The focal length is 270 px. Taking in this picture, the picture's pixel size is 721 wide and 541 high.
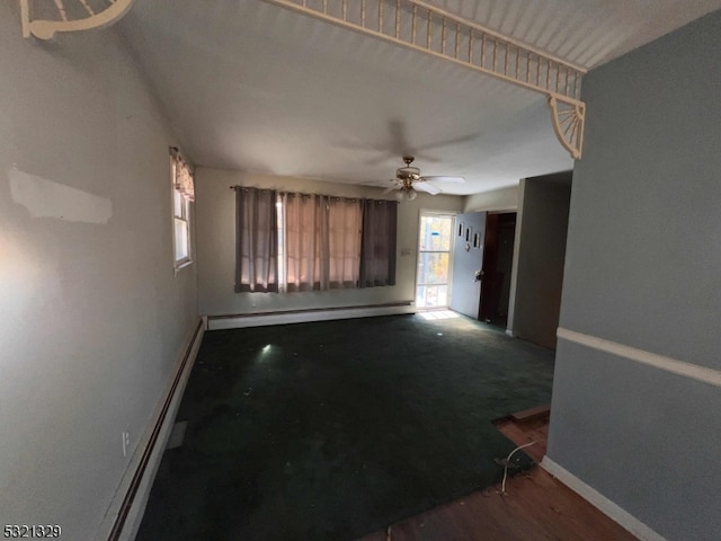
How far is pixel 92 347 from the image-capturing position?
1037 millimetres

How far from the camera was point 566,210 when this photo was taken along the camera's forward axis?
13.5ft

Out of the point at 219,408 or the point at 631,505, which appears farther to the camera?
the point at 219,408

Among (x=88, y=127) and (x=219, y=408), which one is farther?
(x=219, y=408)

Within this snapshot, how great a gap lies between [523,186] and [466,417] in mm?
3256

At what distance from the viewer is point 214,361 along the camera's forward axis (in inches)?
114

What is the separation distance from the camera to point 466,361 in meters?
3.09

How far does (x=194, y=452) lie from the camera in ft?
5.45

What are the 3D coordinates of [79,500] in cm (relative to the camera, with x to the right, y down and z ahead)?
(-97, 79, 93)

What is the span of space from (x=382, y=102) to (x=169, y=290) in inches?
85.8

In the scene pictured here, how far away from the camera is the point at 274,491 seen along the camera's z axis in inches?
55.8

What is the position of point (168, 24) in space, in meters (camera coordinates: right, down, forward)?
(-0.87, -1.12, 1.23)

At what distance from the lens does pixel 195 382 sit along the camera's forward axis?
245 centimetres

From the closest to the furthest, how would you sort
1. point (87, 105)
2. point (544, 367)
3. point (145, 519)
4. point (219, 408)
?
point (87, 105) < point (145, 519) < point (219, 408) < point (544, 367)

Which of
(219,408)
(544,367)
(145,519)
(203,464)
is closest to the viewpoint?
(145,519)

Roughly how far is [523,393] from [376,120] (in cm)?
267

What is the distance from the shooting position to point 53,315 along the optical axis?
0.83 meters

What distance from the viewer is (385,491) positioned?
56.2 inches

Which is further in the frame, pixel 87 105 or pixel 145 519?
pixel 145 519

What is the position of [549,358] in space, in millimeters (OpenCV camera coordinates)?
(2259, 1058, 3236)

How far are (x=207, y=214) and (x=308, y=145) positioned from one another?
77.2 inches

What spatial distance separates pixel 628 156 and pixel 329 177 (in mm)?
3350

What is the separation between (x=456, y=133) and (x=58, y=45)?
235 centimetres
